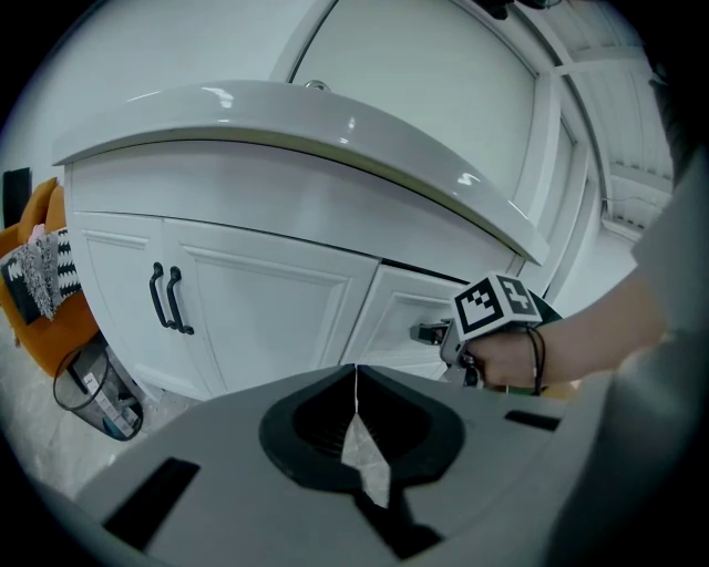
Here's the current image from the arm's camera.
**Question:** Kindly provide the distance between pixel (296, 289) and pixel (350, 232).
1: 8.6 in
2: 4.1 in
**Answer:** 2

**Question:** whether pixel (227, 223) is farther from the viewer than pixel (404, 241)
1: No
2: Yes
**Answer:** 1

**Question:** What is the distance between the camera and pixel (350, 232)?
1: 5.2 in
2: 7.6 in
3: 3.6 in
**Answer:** 2

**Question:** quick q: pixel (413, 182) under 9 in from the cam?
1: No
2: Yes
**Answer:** 2

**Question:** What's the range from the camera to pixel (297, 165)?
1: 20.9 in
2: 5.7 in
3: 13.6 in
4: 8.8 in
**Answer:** 2

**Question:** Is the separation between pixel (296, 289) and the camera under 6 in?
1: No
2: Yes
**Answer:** 1

